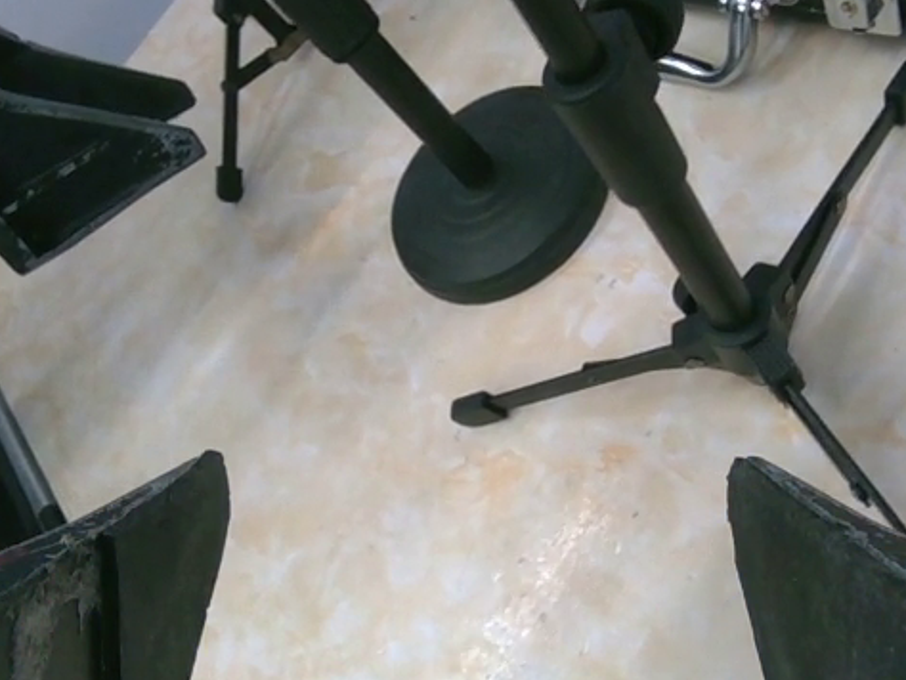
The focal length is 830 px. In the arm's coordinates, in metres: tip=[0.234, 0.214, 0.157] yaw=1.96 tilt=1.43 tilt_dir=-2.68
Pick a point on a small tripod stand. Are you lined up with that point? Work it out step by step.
Small tripod stand: pixel (232, 2)
Spot straight below the gripper: (712, 634)
Error right in the image ≈ -0.214 m
Error up in the image ≈ 0.372 m
Image right, in the arm's axes = (cos(yaw), sin(yaw)) = (cos(1.96), sin(1.96)) = (-0.379, 0.925)
Image up, in the arm's axes = (-sin(yaw), cos(yaw)) = (-0.925, -0.379)
Move = error right × image right + error up × image up = -0.214 × (-0.379, 0.925) + 0.372 × (-0.925, -0.379) = (-0.263, -0.339) m
New position = tip + move = (0.234, 0.214) + (-0.263, -0.339) = (-0.029, -0.125) m
Length of the move = √((-0.263)² + (-0.339)²) = 0.429 m
Lined up (within 0.02 m)? 0.429 ≥ 0.02, so no
